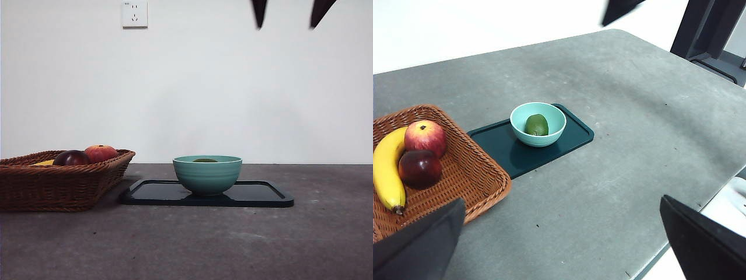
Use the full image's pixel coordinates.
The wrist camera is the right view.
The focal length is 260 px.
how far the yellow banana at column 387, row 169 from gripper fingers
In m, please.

approx. 0.418 metres

